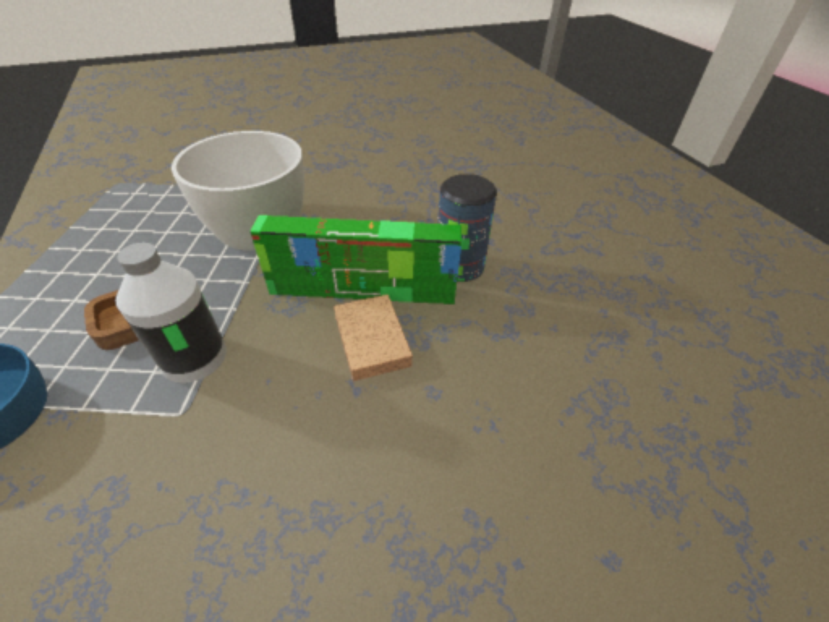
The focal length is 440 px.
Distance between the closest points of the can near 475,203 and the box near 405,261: 0.8 cm
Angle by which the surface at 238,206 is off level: 85°
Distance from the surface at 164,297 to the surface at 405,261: 24.2 cm
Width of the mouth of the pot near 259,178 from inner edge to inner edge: 15.2 cm
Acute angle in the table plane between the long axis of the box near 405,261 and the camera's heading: 87°
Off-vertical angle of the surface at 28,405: 7°
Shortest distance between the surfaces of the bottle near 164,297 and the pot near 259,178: 13.0 cm
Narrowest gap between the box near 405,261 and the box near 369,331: 0.8 cm
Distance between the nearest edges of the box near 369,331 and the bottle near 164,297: 12.5 cm
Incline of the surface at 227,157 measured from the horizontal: 84°
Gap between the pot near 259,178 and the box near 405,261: 4.4 cm
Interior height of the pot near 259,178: 10.2 cm
